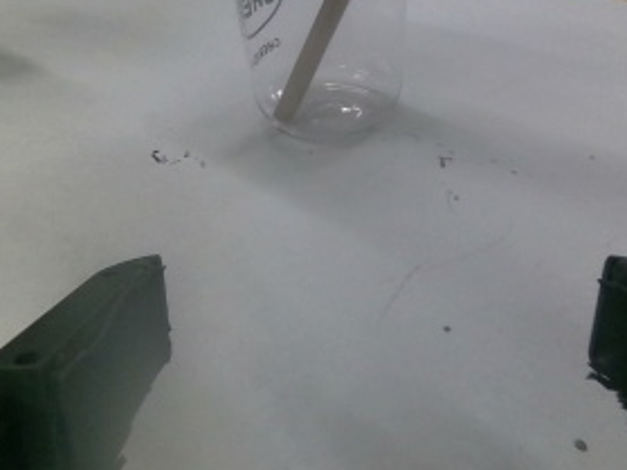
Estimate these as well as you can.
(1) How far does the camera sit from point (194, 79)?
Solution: 29.3 cm
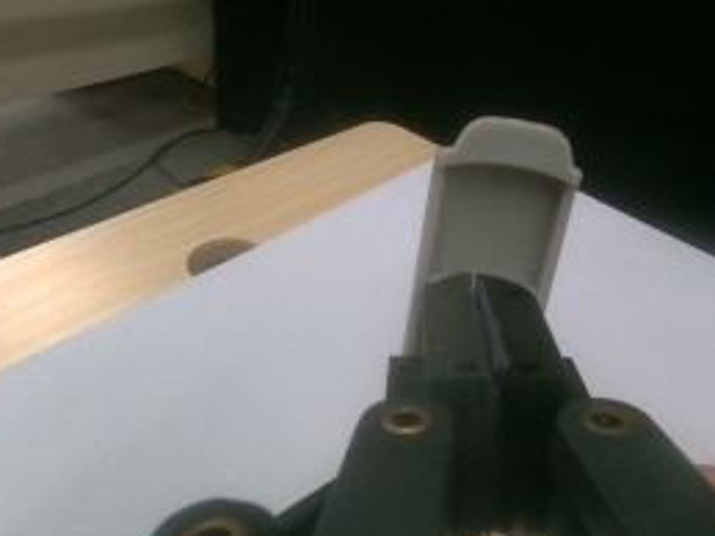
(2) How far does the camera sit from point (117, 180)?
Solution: 159.0 cm
